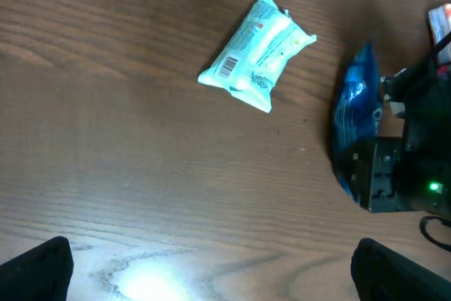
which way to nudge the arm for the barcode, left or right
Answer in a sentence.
It's right for the barcode.
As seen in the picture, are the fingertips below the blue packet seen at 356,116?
Yes.
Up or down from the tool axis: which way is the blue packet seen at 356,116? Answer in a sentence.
Move the gripper down.
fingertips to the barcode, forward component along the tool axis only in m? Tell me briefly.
About 0.246 m along the axis.
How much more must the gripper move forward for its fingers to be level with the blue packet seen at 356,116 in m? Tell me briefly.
0.250 m from the fingertips.
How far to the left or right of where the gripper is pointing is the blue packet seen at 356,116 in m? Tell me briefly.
Just about 0.168 m to the right.
